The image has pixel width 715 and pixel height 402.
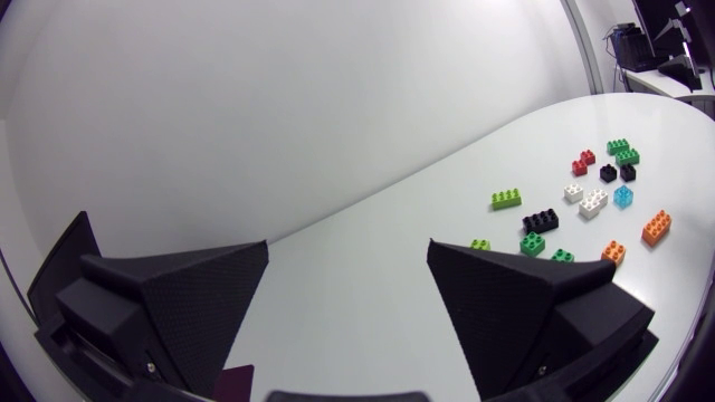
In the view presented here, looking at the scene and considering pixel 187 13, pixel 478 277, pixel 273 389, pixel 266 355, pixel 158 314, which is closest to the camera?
pixel 158 314

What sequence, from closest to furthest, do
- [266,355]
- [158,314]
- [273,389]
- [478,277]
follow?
[158,314] → [478,277] → [273,389] → [266,355]

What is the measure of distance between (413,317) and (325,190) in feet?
1.849

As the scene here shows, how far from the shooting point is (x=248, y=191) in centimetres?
80.5

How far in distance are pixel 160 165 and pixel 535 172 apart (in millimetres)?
1144

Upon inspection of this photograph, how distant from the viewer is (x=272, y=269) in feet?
2.200

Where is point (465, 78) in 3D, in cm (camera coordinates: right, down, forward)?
(42.7, -36.9, 78.3)

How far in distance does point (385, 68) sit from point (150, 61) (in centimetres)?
83.9

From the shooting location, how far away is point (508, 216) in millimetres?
408

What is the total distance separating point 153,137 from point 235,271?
919 mm

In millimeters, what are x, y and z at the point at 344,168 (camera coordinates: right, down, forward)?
(-4, -45, 823)

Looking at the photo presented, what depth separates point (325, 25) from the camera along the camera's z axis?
0.689 meters

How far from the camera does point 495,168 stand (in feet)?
1.946

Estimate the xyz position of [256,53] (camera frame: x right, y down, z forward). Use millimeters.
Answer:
(-280, -404, 688)

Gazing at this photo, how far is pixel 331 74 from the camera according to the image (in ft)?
2.415

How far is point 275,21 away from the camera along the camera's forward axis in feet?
2.187

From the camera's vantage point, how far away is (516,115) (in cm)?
84.2

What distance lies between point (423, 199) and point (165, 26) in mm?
1041

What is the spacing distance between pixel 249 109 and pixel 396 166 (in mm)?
513

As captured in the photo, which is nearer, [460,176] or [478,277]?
[478,277]

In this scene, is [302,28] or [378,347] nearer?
[378,347]

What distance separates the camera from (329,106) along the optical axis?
0.764 metres
